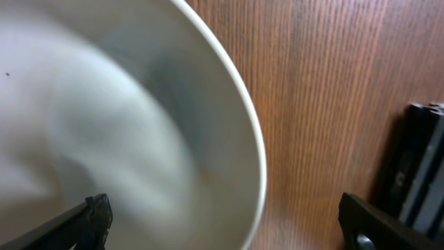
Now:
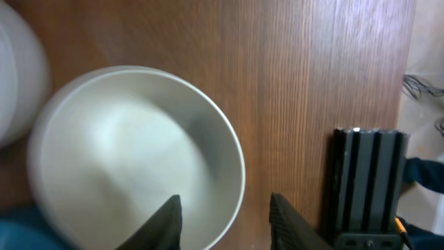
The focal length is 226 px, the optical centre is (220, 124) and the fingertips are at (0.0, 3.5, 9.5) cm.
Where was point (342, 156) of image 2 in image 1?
[421, 151]
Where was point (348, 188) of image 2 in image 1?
[419, 196]
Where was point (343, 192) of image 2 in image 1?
[410, 201]
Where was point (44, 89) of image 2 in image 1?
out of view
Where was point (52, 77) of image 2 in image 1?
out of view
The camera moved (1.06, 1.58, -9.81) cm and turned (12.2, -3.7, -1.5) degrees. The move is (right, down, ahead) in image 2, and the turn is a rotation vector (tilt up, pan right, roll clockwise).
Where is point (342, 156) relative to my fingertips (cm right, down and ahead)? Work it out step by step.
Same point in image 1: (421, 151)
Lens distortion: small
Without the rotation = (421, 151) rotated by (-12.2, 3.7, 1.5) degrees = (460, 212)
Parallax in x = 460 - 342 = 118 px
Pixels from centre = 460 - 220 = 240 px
Depth = (focal length × move right - pixels from centre × move ahead) / parallax = (226 × 1.06 - 240 × (-9.81)) / 118 = (239.56 - (-2354.4)) / 118 = 2593.96 / 118 = 22.0 cm
Right of the camera ≈ 12.1 cm
Down from the camera ≈ 3.2 cm
Offset = (right, down, depth) - fingertips = (12.1, 3.2, 22.0) - (0.0, 3.5, 9.5) = (12.1, -0.3, 12.5) cm
Between the fingers? no
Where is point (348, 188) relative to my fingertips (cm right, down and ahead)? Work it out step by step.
Same point in image 1: (419, 196)
Lens distortion: small
Without the rotation = (419, 196) rotated by (-12.2, 3.7, 1.5) degrees = (467, 268)
Parallax in x = 467 - 348 = 119 px
Pixels from centre = 467 - 220 = 247 px
Depth = (focal length × move right - pixels from centre × move ahead) / parallax = (226 × 1.06 - 247 × (-9.81)) / 119 = (239.56 - (-2423.07)) / 119 = 2662.63 / 119 = 22.4 cm
Right of the camera ≈ 12.9 cm
Down from the camera ≈ 6.4 cm
Offset = (right, down, depth) - fingertips = (12.9, 6.4, 22.4) - (0.0, 3.5, 9.5) = (12.9, 2.9, 12.9) cm
Between the fingers? no
